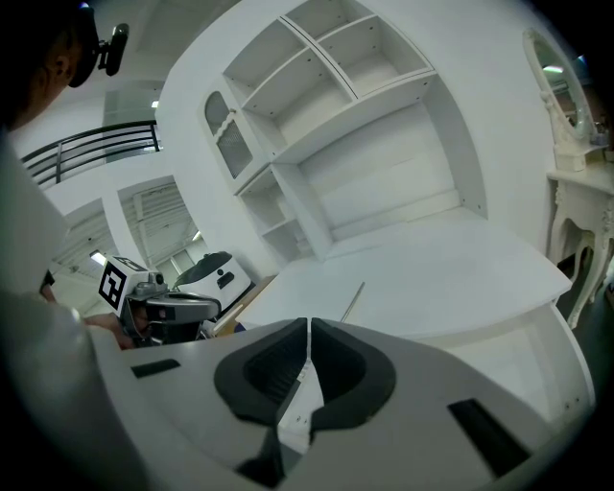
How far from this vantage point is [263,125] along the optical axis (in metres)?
0.576

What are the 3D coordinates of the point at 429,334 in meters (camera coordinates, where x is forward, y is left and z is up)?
(0.186, -0.213, -0.154)

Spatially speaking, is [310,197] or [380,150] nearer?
[380,150]

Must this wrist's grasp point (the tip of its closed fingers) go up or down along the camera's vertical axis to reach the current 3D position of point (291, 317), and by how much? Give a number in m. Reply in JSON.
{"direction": "down", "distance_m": 0.166}

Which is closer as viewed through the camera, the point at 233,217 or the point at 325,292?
the point at 325,292

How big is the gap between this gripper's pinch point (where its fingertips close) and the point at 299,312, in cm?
34.9

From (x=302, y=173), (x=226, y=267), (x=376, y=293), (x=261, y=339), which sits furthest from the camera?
(x=226, y=267)

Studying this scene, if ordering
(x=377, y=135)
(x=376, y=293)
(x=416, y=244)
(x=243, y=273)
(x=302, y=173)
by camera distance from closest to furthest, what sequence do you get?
1. (x=376, y=293)
2. (x=416, y=244)
3. (x=377, y=135)
4. (x=302, y=173)
5. (x=243, y=273)

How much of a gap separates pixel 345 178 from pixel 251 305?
2.520 ft

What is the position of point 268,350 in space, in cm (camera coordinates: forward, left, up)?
(6.2, 2.0, -5.2)

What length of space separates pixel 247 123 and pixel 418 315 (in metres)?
0.870

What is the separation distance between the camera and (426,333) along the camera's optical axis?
19.0cm

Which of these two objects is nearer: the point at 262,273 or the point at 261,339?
the point at 261,339

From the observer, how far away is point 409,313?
24.5cm

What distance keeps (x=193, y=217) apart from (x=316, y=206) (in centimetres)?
173.3

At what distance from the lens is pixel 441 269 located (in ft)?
0.933

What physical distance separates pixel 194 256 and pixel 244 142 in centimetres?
672.6

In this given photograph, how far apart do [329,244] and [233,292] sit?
87.0 centimetres

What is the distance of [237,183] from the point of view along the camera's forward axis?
660 mm

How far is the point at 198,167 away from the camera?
114.1 centimetres

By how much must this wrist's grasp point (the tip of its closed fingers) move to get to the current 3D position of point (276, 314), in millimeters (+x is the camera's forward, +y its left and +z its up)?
(360, 100, -180)

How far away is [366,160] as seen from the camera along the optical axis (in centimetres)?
60.7

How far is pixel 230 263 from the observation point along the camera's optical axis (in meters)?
1.171

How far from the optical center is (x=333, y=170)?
69.6cm

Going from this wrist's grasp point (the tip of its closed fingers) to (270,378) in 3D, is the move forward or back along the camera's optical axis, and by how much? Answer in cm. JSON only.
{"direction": "back", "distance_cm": 4.6}

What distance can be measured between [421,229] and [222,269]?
1.312 metres

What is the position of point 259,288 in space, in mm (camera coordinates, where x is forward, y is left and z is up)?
(1048, 368, -318)
